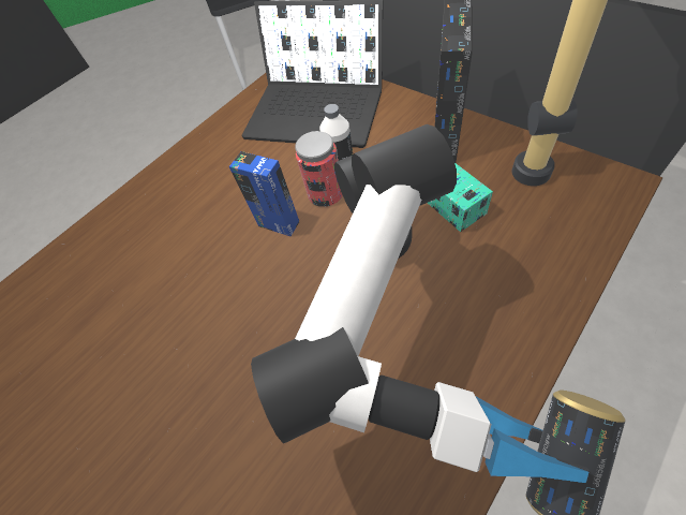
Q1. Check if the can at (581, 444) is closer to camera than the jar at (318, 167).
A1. Yes.

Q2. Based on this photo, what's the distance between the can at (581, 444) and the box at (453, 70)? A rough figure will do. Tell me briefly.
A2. Around 0.62 meters, point to point.

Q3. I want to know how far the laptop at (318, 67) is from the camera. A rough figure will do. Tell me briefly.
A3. Depth: 1.09 meters.

